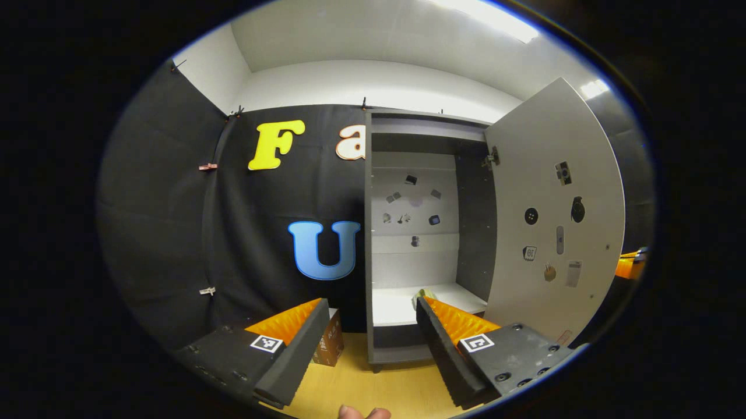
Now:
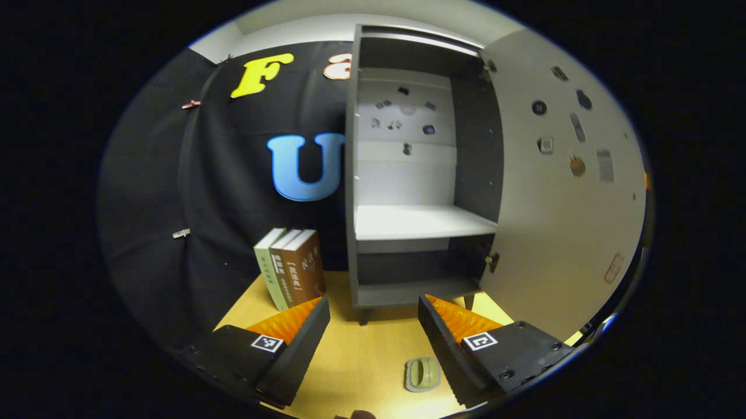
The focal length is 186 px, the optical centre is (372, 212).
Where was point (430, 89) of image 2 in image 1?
[436, 173]
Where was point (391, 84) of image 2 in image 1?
[400, 172]
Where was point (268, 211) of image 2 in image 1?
[292, 286]
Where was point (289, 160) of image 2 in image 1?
[309, 244]
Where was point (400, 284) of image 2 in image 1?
[410, 351]
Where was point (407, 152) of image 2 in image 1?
[415, 244]
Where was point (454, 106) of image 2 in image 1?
[457, 191]
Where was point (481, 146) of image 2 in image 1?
[478, 237]
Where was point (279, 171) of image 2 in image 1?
[300, 253]
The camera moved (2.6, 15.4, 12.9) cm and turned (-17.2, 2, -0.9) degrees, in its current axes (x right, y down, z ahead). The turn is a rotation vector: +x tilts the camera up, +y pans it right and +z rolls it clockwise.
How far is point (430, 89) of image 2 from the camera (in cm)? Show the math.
Same point in image 1: (436, 173)
Lens distortion: too large to triangulate
Depth by eye ~ 56.0 cm
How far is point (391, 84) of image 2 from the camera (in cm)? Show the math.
Same point in image 1: (400, 172)
Lens distortion: too large to triangulate
Depth by eye ~ 55.4 cm
